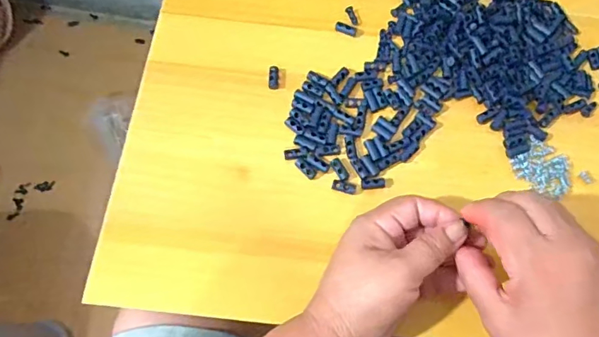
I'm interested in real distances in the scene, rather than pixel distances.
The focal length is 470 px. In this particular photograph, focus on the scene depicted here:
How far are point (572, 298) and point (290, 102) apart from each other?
0.798ft

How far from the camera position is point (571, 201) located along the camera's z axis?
346mm

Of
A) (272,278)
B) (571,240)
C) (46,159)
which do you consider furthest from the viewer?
(46,159)

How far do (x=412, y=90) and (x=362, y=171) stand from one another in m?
0.082

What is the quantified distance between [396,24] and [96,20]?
0.803m

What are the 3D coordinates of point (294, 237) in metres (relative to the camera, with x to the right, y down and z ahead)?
(-0.003, 0.051, 0.344)

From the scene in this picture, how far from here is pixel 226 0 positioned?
0.415 m

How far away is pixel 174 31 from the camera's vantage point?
1.335 feet

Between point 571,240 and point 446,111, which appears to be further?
point 446,111

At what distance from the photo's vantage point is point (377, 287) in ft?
0.875

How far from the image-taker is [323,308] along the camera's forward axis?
0.276 m

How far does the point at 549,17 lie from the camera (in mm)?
387

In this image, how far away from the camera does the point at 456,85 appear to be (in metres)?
0.377

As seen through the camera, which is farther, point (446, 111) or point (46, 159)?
point (46, 159)

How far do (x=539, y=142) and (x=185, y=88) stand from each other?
28.8 centimetres

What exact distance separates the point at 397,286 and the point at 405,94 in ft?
0.564

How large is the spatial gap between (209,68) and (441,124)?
0.195m

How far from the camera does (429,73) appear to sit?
38.2 cm

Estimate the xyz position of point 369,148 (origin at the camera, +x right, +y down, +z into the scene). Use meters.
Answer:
(0.055, -0.016, 0.361)

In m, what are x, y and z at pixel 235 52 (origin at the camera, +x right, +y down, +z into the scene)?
(-0.052, -0.096, 0.401)

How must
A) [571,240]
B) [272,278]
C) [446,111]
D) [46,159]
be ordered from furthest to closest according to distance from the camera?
[46,159] > [446,111] > [272,278] > [571,240]

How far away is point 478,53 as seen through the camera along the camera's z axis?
14.91 inches

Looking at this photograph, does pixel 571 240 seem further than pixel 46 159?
No
